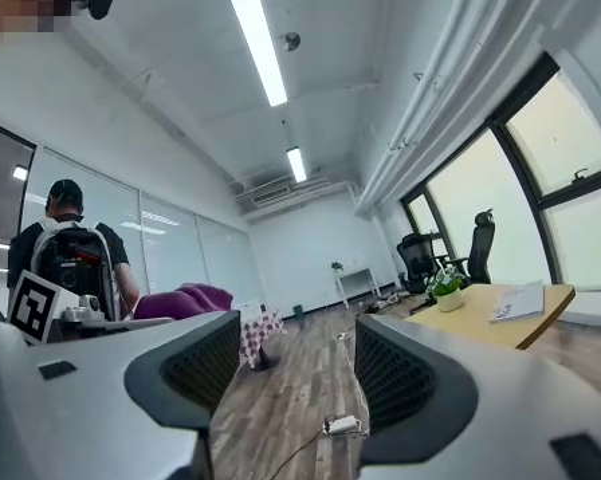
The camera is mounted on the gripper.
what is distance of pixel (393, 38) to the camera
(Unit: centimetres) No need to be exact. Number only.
140

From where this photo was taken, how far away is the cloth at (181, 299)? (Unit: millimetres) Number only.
195

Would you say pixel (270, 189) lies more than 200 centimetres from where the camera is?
yep

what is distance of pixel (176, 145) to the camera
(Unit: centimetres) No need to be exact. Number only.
266

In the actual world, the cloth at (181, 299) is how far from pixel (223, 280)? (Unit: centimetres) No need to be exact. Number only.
320

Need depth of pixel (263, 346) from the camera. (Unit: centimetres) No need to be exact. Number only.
341

